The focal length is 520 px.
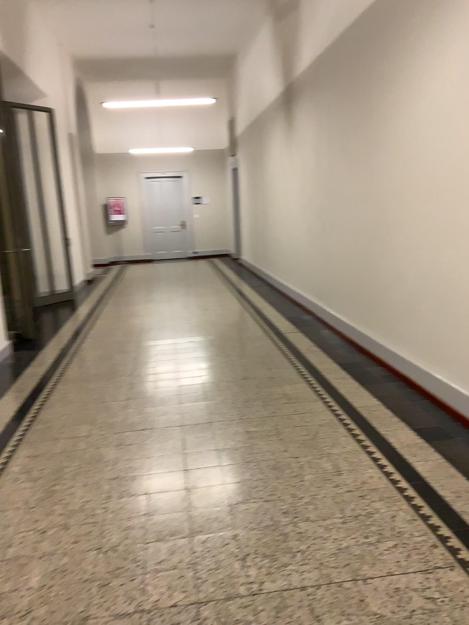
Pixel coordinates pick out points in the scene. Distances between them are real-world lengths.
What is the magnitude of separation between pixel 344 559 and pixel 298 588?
0.83ft

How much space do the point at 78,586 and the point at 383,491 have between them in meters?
1.47

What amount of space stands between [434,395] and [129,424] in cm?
208

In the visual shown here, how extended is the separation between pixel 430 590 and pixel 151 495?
1.35 metres

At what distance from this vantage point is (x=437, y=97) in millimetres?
3199

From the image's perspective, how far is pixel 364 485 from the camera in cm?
262

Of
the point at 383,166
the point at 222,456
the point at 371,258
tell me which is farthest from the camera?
the point at 371,258

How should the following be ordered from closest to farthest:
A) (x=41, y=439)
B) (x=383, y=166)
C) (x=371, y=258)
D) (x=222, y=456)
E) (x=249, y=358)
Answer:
1. (x=222, y=456)
2. (x=41, y=439)
3. (x=383, y=166)
4. (x=371, y=258)
5. (x=249, y=358)

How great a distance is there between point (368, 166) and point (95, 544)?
348cm

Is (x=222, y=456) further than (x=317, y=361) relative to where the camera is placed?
No

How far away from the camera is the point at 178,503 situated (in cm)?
254

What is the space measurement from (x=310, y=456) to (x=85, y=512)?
1243mm

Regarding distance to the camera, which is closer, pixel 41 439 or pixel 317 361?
pixel 41 439

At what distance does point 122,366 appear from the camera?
4.75m

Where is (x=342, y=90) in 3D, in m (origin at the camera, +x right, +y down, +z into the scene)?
(1.02, -2.03, 4.87)

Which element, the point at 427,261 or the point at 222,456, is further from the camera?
the point at 427,261

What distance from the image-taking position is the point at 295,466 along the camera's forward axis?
2.85 meters

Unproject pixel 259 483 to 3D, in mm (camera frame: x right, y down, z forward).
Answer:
(132, 922, 2686)

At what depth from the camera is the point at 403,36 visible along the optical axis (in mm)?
3594

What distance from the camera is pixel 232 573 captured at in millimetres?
2045

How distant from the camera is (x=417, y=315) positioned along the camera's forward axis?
3.68m

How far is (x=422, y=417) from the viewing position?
3332mm

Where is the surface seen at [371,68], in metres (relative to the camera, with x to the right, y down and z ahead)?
(1.11, -1.91, 4.16)
